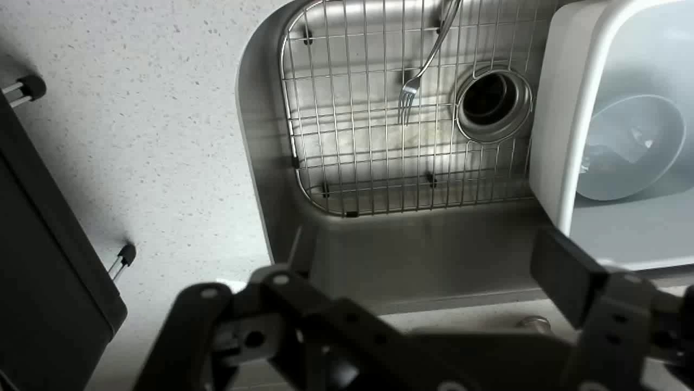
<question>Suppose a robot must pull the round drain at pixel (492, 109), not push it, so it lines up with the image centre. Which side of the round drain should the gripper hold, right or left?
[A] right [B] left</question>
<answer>B</answer>
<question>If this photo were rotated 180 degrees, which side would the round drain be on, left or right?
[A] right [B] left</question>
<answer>B</answer>
